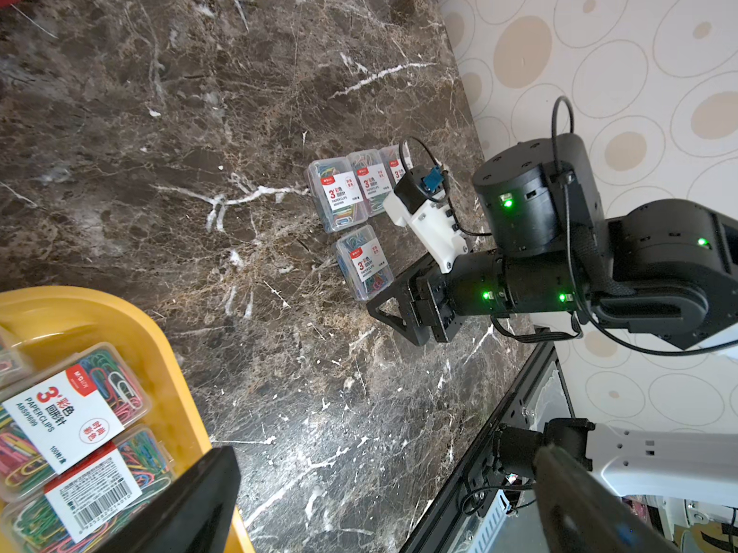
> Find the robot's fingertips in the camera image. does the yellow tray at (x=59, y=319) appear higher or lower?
higher
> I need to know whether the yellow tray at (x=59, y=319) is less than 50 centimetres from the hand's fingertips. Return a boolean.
true
